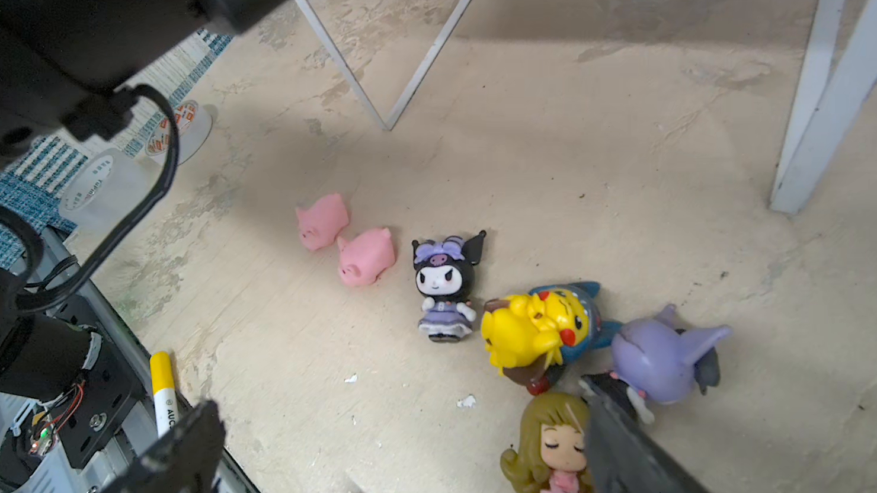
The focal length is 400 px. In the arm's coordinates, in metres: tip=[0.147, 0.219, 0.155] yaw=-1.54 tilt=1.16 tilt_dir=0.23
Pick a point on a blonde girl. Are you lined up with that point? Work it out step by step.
Blonde girl: at (556, 459)
Where the gripper would land if it went straight down: (509, 474)
Error right in the image ≈ 0.022 m
Error up in the image ≈ 0.004 m
Image right, in the arm's axes = (cos(yaw), sin(yaw)) = (cos(-1.54), sin(-1.54)) = (0.031, -1.000)
Image up, in the arm's axes = (-sin(yaw), cos(yaw)) = (1.000, 0.031)
Move = error right × image right + error up × image up = 0.022 × (0.031, -1.000) + 0.004 × (1.000, 0.031) = (0.005, -0.022) m
Target = tip + move = (0.147, 0.219) + (0.005, -0.022) = (0.152, 0.197) m
Length of the move = √(0.005² + (-0.022)²) = 0.023 m
Lined up (within 0.02 m)? 0.023 ≥ 0.02, so no
